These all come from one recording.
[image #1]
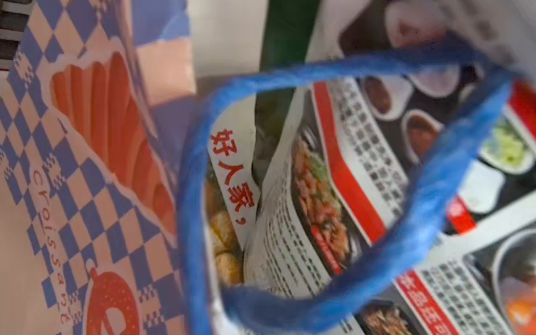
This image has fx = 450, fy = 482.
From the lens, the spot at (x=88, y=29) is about 11.9 cm away.
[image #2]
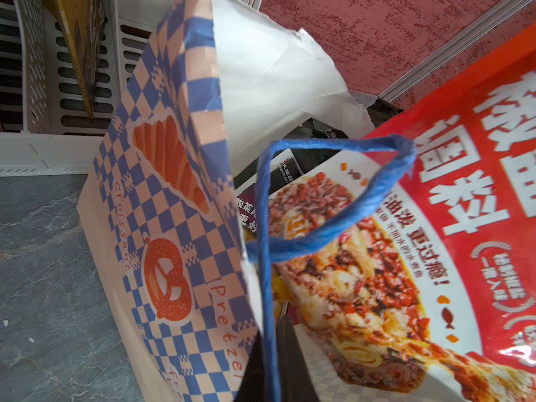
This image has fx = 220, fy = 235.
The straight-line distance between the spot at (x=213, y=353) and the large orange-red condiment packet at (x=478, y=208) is 15.8 cm.
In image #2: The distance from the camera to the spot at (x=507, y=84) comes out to 10.9 cm.
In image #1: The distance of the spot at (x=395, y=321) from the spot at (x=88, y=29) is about 10.4 cm.
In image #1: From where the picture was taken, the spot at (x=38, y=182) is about 16.7 cm away.
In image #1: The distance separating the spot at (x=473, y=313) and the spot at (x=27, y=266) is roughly 17.5 cm.
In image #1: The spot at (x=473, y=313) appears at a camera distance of 9.5 cm.
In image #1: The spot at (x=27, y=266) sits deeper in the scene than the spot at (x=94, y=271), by 5.1 cm.
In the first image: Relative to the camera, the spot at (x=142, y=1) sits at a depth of 8.9 cm.
